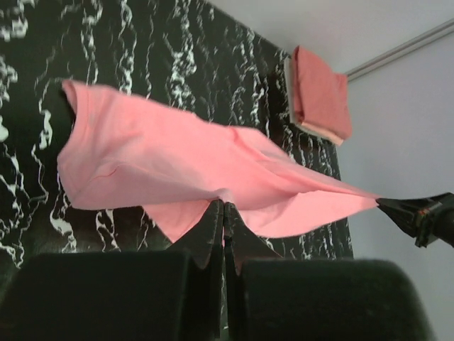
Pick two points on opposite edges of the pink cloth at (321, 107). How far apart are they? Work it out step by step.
Real size ≈ 22.9 cm
Edge pixels: (316, 55), (324, 137)
Apparent size = √((324 - 316)² + (137 - 55)²) = 82 px
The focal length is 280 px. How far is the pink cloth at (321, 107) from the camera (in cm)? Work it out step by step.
Distance from the camera = focal length × real size / apparent size = 280 × 22.9 / 82 = 78.2 cm
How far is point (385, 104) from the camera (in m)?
0.871
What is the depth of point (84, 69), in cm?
41.4
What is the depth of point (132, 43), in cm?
48.2
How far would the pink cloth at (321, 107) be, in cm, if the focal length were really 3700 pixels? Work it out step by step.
Distance from the camera = focal length × real size / apparent size = 3700 × 22.9 / 82 = 1033.3 cm
